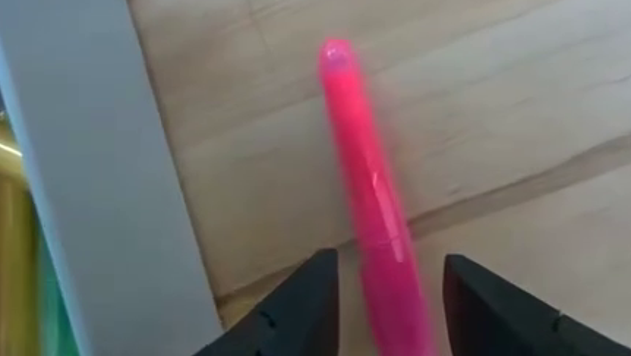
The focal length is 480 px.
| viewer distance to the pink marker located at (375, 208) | 111 millimetres |
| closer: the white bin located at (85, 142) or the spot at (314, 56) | the white bin located at (85, 142) |
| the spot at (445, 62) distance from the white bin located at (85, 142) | 82 millimetres |
